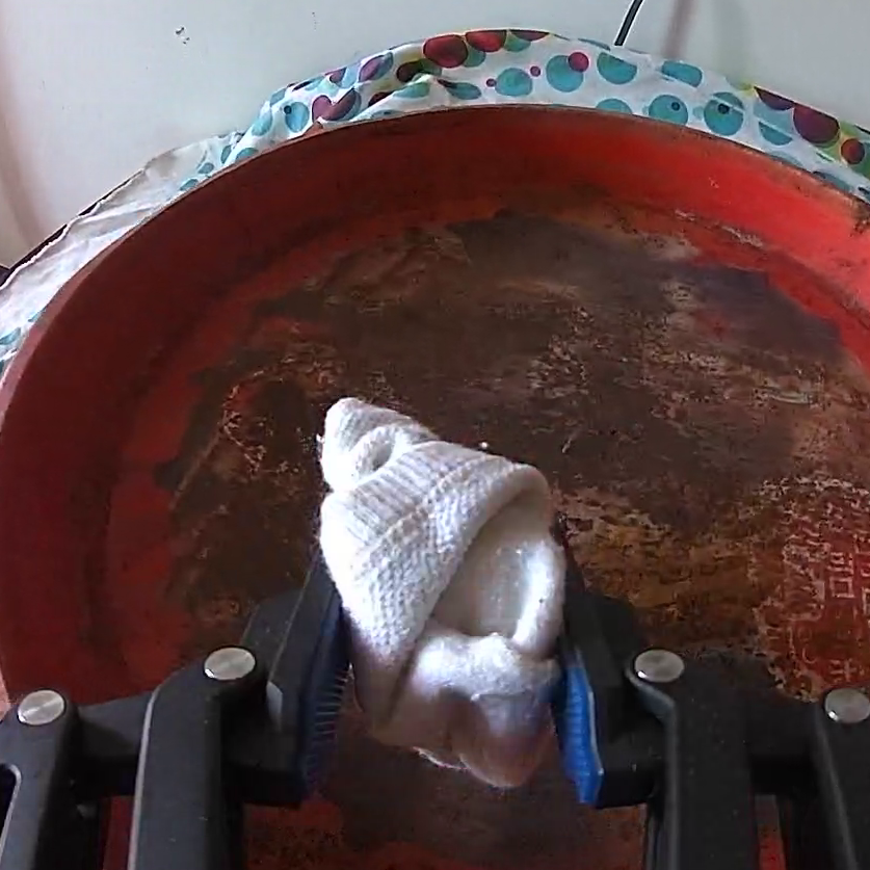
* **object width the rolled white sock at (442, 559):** 0.03 meters
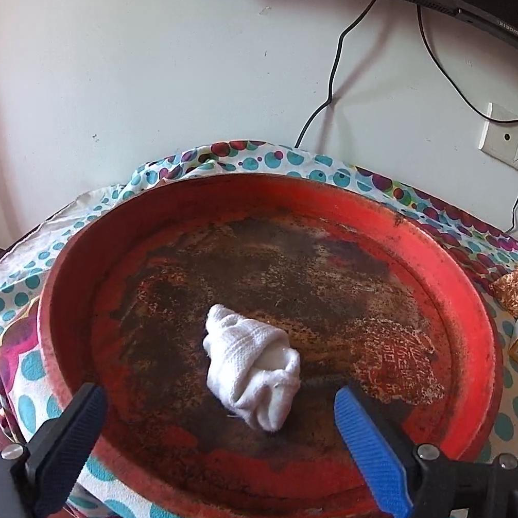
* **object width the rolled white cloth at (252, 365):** 0.05 meters
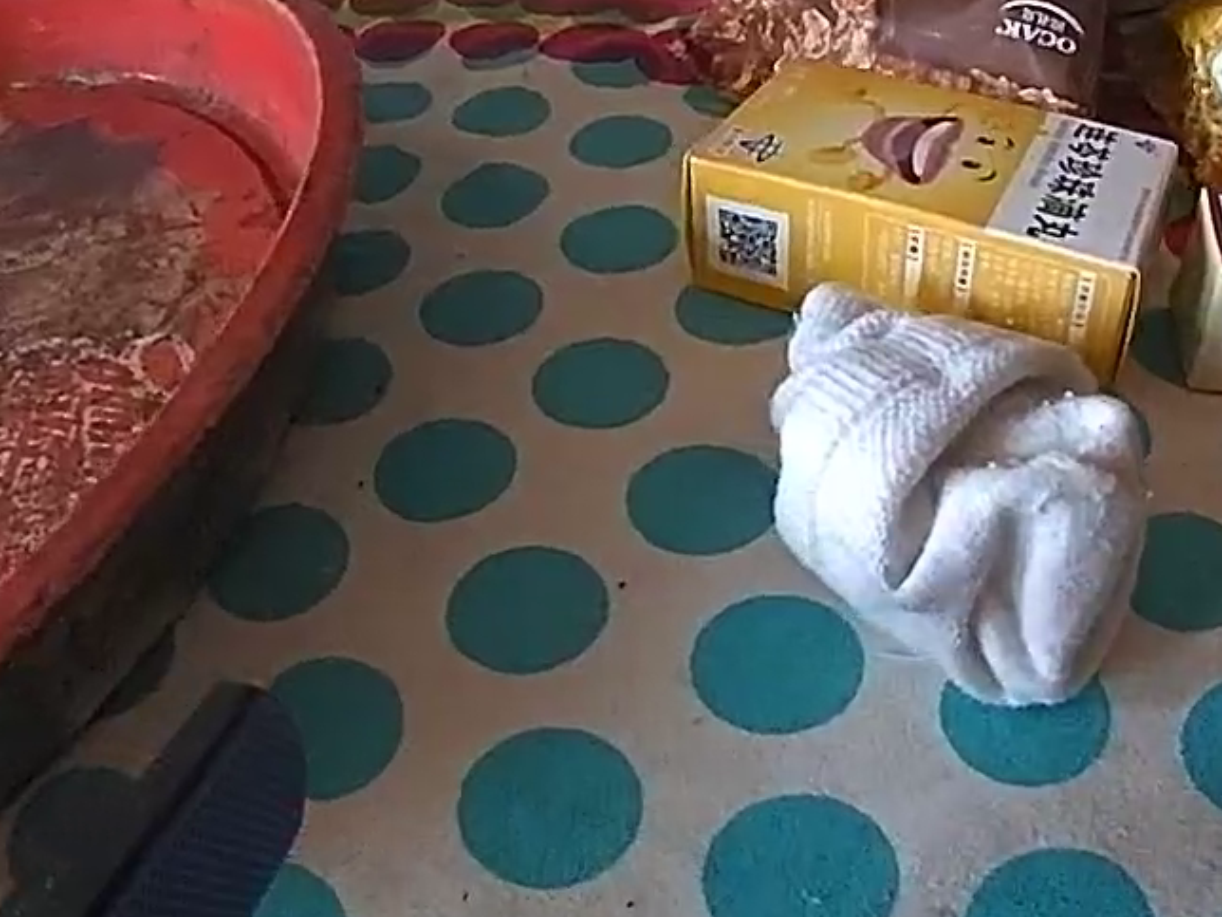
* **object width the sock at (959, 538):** 0.05 meters
